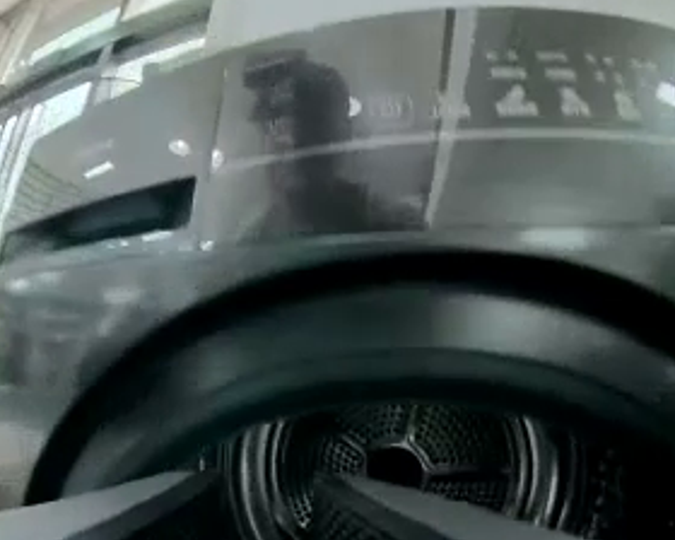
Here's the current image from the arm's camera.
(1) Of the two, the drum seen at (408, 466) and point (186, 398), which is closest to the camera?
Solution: point (186, 398)
